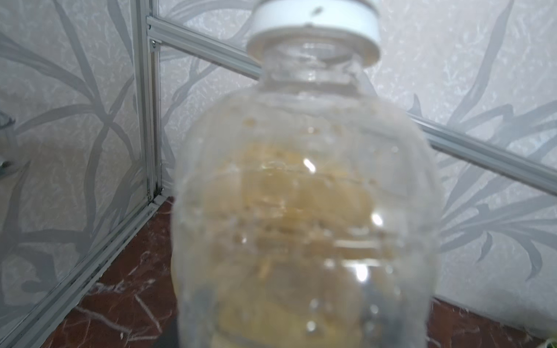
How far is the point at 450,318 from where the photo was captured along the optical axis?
0.619 metres

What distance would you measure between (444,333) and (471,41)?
0.593 m

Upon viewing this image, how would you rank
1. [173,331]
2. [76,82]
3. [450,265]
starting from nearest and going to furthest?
[173,331] → [76,82] → [450,265]

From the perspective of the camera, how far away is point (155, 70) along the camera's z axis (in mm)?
506

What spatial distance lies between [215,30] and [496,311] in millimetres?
932

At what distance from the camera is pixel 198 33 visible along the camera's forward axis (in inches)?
17.49

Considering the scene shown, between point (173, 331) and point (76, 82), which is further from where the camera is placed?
point (76, 82)

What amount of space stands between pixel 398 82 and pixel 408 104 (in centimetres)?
4.3

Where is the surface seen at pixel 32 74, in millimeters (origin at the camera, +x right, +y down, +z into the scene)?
(-329, -126, 334)

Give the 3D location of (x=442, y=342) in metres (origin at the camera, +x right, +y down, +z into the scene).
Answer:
(0.374, 0.354, 0.569)

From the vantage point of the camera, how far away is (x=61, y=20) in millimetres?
339

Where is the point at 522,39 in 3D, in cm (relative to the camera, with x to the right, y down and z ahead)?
(37.1, -19.3, 34.8)

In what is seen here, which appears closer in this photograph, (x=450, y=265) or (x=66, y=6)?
(x=66, y=6)

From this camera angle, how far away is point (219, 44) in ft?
1.423

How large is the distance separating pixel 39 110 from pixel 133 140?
0.694ft

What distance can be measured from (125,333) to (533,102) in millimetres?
778

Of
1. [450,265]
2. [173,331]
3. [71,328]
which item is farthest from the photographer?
[450,265]

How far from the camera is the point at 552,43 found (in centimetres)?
34.2

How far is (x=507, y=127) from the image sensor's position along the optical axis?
42.1 centimetres

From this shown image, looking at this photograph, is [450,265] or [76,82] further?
[450,265]

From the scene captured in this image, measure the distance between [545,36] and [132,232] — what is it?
828 millimetres

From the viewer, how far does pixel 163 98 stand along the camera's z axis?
55.2 centimetres

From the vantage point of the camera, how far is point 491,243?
1.834 ft
